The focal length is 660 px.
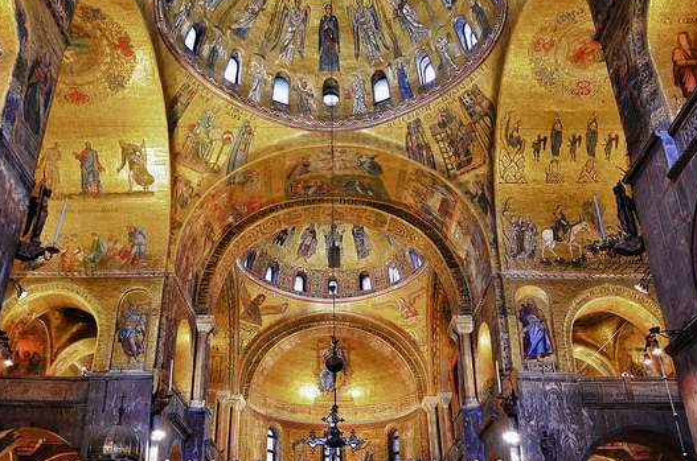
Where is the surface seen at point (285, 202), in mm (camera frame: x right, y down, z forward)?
(-2120, -924, 22077)

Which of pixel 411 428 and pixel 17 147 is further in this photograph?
pixel 411 428

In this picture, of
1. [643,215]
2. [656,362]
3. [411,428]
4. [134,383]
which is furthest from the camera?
[411,428]

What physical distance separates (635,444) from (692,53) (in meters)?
12.6

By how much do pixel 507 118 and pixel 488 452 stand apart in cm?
949

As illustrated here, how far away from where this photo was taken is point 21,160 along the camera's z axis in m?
9.81

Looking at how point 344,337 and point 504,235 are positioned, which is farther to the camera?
point 344,337

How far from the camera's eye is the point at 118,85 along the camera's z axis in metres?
16.9

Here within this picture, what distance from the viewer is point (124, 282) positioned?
18.1 m

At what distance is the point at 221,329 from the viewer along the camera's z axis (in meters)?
27.0

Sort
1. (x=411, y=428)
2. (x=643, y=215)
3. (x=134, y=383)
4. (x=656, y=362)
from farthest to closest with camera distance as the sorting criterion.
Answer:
(x=411, y=428) > (x=656, y=362) > (x=134, y=383) > (x=643, y=215)

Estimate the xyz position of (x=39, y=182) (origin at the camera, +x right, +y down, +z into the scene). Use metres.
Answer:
(-8.42, -1.30, 17.86)

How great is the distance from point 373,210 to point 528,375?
788cm

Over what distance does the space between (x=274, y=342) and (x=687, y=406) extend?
22.3m

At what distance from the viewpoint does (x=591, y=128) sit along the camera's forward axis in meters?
17.9

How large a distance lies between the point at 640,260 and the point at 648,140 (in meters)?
9.94

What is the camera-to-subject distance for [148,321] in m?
17.6

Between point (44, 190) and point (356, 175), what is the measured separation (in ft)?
39.2

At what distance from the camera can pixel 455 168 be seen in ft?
64.2

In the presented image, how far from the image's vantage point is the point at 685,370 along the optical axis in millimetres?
8446

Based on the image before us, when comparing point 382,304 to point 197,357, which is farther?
point 382,304

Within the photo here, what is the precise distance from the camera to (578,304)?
18.0 meters

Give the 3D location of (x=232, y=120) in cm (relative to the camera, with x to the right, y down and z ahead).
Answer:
(-337, -318, 1917)
